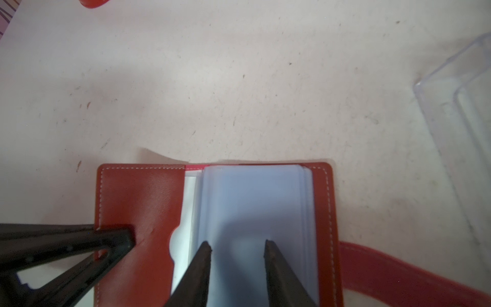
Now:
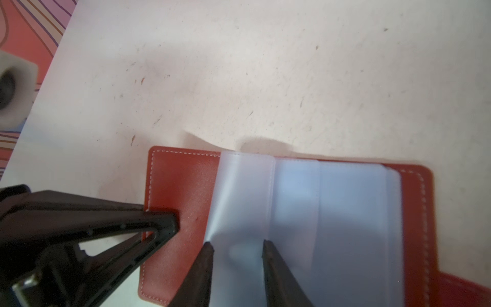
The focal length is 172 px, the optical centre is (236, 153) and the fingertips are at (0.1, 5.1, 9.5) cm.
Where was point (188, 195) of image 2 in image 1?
[143, 209]
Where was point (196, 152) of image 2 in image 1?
[149, 166]
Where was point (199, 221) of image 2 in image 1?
[155, 232]
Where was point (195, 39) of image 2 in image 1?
[141, 66]
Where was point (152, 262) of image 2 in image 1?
[107, 281]
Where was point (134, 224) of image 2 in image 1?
[83, 244]
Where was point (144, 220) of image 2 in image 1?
[95, 239]
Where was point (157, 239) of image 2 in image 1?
[111, 257]
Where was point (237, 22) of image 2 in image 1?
[179, 52]
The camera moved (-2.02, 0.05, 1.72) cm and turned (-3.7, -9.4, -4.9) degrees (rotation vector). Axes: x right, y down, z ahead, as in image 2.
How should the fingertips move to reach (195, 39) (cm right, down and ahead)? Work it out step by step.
In image 1: (141, 66)
Lens distortion: small
With the camera's turn undone = (141, 66) rotated by (3.7, 9.4, 4.9) degrees = (180, 52)
Shift in x = 180 - 195 = -15 px
Pixels from centre = 180 - 236 = -56 px
Depth = (focal length * move right - pixels from centre * move ahead) / shift = (172 * (-2.02) - (-56) * 1.72) / (-15) = (-347.44 - (-96.32)) / (-15) = -251.12 / (-15) = 16.7 cm
Right of the camera ~ -4.0 cm
Down from the camera ~ -10.3 cm
From the fingertips = (right, down, depth) - fingertips = (-4.0, -10.3, 16.7) - (0.1, 5.1, 9.5) = (-4.1, -15.4, 7.2) cm
Would closing now pinch that exact spot? no
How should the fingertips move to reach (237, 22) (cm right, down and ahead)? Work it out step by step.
In image 1: (179, 52)
Lens distortion: small
With the camera's turn undone = (179, 52) rotated by (3.7, 9.4, 4.9) degrees = (216, 37)
Shift in x = 216 - 237 = -21 px
Pixels from centre = 216 - 236 = -20 px
Depth = (focal length * move right - pixels from centre * move ahead) / shift = (172 * (-2.02) - (-20) * 1.72) / (-21) = (-347.44 - (-34.4)) / (-21) = -313.04 / (-21) = 14.9 cm
Right of the camera ~ 0.1 cm
Down from the camera ~ -10.6 cm
From the fingertips = (right, down, depth) - fingertips = (0.1, -10.6, 14.9) - (0.1, 5.1, 9.5) = (0.0, -15.7, 5.4) cm
Would closing now pinch that exact spot? no
